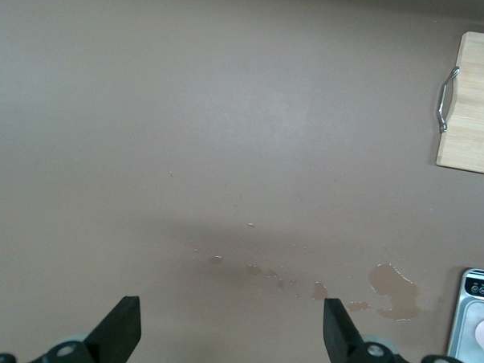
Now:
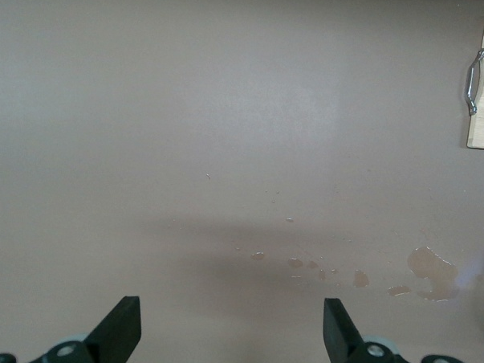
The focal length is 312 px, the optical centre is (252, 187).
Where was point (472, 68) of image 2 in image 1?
[445, 86]
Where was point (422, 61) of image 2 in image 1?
[396, 74]
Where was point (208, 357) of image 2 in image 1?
[157, 361]
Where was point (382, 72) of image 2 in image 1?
[355, 82]
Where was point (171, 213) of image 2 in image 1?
[130, 208]
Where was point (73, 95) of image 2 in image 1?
[39, 80]
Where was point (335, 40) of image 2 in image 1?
[310, 46]
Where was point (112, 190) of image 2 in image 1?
[72, 181]
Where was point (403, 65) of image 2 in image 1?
[376, 76]
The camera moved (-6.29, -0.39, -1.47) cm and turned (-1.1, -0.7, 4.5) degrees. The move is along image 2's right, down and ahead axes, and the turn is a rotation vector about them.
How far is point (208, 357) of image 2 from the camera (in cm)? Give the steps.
Same point in image 1: (157, 361)
Lens distortion: small
Without the rotation = (157, 361) rotated by (1.1, 0.7, -4.5) degrees = (176, 359)
Parallax in x = 176 − 208 = -32 px
Pixels from centre = 176 − 252 = -76 px
Depth = (focal length × move right − pixels from centre × move ahead) ÷ parallax = (312 × (-6.29) − (-76) × (-1.47)) ÷ (-32) = (-1962.48 − 111.72) ÷ (-32) = -2074.2 ÷ (-32) = 64.8 cm
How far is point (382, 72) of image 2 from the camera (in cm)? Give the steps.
Same point in image 1: (355, 82)
Lens distortion: small
Without the rotation = (355, 82) rotated by (1.1, 0.7, -4.5) degrees = (351, 67)
Parallax in x = 351 − 382 = -31 px
Pixels from centre = 351 − 252 = 99 px
Depth = (focal length × move right − pixels from centre × move ahead) ÷ parallax = (312 × (-6.29) − 99 × (-1.47)) ÷ (-31) = (-1962.48 − (-145.53)) ÷ (-31) = -1816.95 ÷ (-31) = 58.6 cm
